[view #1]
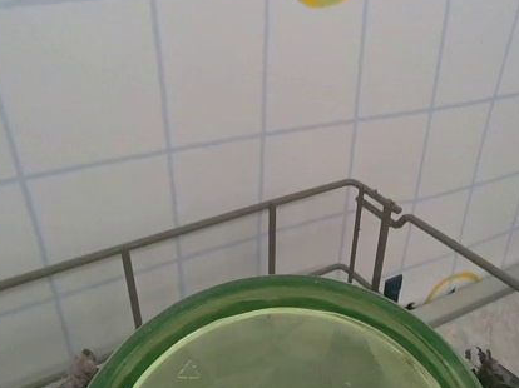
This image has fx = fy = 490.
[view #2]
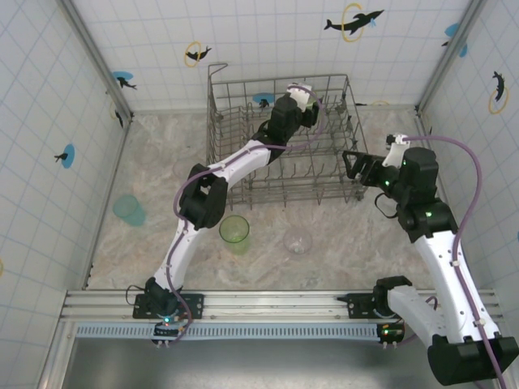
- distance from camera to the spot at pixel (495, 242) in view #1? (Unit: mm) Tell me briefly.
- I'd estimate 498 millimeters.
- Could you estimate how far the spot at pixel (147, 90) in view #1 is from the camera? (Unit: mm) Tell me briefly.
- That's 274 millimeters.
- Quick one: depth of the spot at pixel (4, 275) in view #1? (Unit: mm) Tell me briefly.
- The camera is 279 millimeters from the spot at pixel (4, 275) in view #1.
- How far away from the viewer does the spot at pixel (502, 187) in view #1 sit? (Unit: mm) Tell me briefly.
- Roughly 460 millimeters.
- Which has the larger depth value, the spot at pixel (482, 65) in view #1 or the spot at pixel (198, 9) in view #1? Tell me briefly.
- The spot at pixel (482, 65) in view #1 sits farther back.
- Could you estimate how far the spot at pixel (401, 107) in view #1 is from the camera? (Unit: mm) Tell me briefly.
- 361 millimeters or so.
